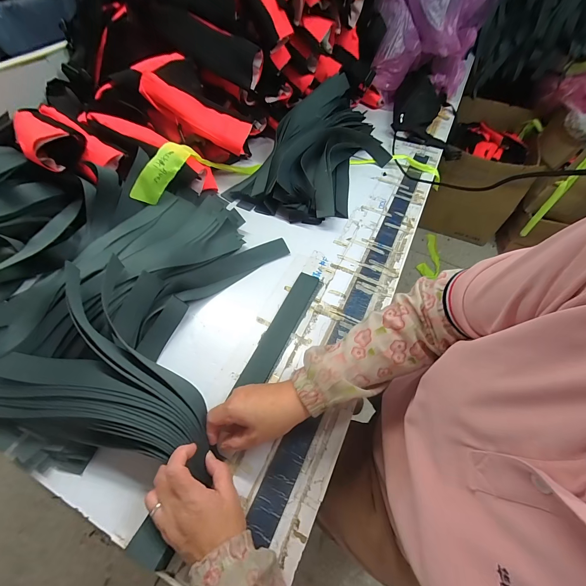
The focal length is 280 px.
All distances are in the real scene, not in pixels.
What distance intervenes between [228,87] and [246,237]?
353mm

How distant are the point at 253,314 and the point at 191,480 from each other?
26.1cm

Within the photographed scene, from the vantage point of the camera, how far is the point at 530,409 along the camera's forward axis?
8.04 inches

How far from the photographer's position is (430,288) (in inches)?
13.96

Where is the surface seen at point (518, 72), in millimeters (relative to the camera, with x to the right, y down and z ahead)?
(1069, -1049, 1339)

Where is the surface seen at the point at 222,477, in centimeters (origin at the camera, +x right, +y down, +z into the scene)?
(-8.2, 21.4, 33.4)

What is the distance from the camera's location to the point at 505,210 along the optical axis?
4.684ft

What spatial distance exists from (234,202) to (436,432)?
1.892ft

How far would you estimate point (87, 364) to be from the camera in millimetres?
372

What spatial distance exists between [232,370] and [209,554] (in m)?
0.22

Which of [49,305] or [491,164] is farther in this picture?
[491,164]

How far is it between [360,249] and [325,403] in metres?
0.35

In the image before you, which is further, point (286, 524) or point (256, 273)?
point (256, 273)

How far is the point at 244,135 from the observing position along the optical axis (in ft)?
2.07

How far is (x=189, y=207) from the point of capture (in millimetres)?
586

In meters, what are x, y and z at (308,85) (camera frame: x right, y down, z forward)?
(0.043, -0.563, 0.760)

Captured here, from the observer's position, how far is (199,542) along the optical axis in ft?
0.94

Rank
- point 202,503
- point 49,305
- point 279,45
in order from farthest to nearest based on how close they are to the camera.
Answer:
point 279,45
point 49,305
point 202,503

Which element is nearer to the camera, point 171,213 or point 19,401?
point 19,401

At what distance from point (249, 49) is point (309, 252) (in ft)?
1.44

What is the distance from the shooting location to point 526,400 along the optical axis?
0.21 m

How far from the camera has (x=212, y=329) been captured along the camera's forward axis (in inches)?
19.23

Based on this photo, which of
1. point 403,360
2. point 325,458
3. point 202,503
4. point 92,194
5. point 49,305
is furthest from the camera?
point 92,194
